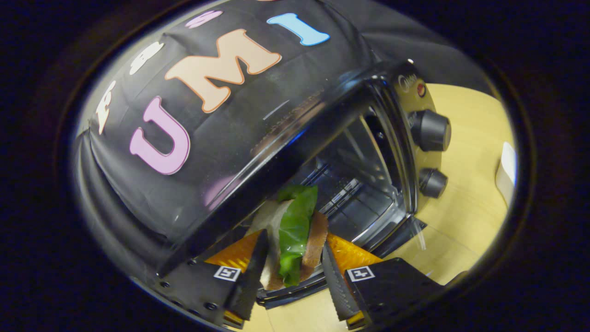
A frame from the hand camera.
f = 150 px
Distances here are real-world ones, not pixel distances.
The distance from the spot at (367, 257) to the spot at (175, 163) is 0.643 m.
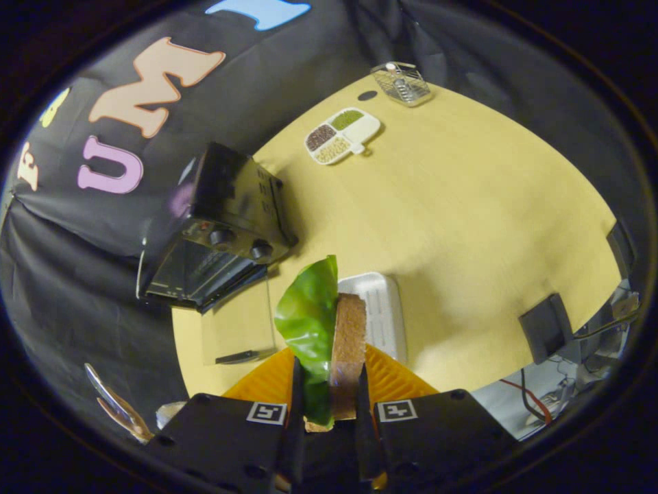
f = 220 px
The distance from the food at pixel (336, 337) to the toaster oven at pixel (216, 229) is 0.239 m.
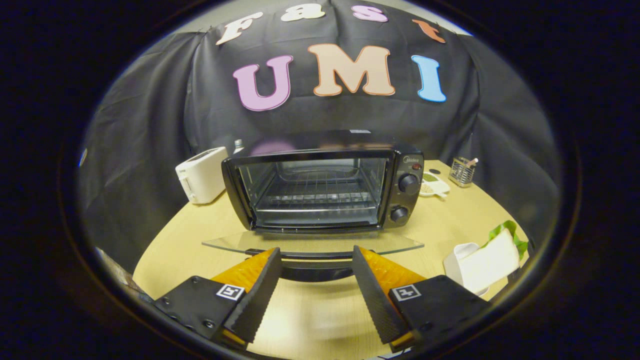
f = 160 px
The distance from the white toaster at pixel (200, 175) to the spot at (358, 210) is 0.461 m.
